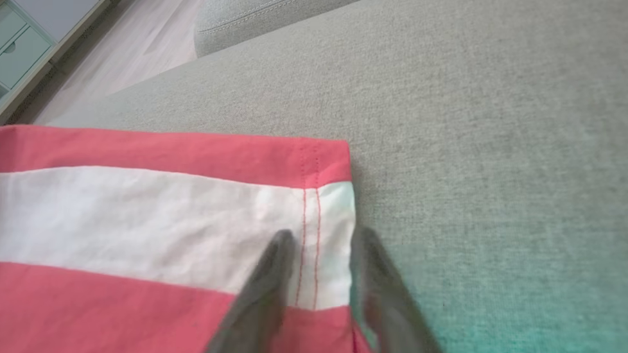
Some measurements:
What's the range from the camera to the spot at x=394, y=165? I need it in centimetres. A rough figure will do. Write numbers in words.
Twelve centimetres.
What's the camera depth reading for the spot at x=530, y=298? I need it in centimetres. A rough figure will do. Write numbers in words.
Eight centimetres.
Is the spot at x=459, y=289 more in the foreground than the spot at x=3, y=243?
Yes.
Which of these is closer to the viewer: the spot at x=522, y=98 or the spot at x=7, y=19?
The spot at x=522, y=98.
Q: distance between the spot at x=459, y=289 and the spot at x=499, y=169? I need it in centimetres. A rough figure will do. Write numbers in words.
Four centimetres.
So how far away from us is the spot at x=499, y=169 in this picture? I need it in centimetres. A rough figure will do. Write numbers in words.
Ten centimetres.
